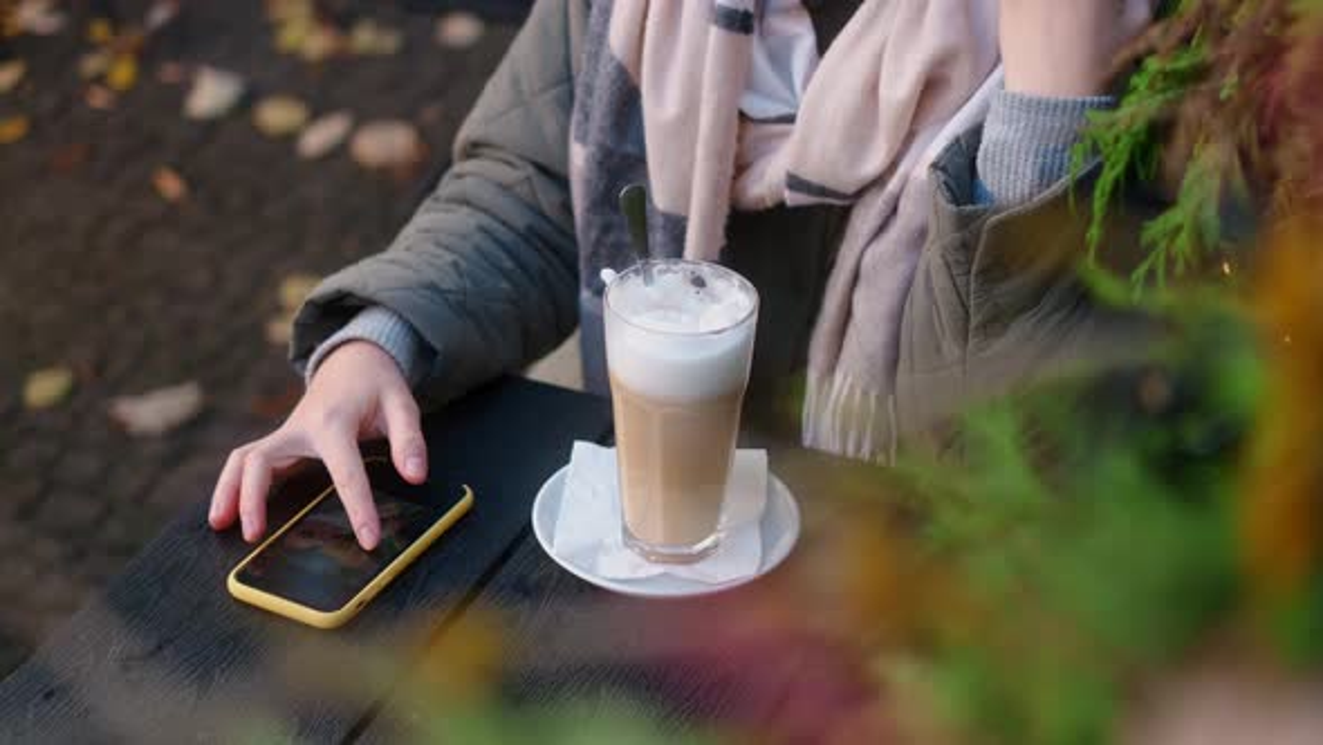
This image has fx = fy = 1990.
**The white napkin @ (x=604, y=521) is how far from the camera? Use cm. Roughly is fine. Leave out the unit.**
111

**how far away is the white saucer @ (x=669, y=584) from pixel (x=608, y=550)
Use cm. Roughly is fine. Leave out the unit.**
5

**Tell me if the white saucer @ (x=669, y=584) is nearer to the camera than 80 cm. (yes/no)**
No

